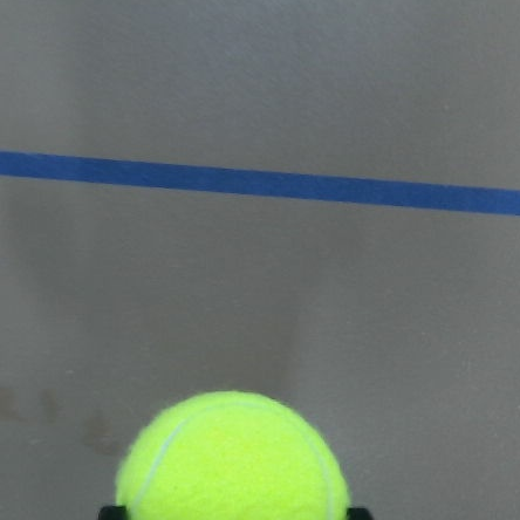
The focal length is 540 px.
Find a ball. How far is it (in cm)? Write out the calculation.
Pixel: (227, 455)
Edges: (128, 455), (333, 455)
Size in pixels = 333 - 128 = 205 px
Actual size ≈ 5.6 cm
Distance = focal length · actual size / size in pixels = 540 · 5.6 / 205 = 14.8 cm
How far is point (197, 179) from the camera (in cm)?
22.4
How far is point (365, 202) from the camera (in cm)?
22.2
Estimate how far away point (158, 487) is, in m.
0.14
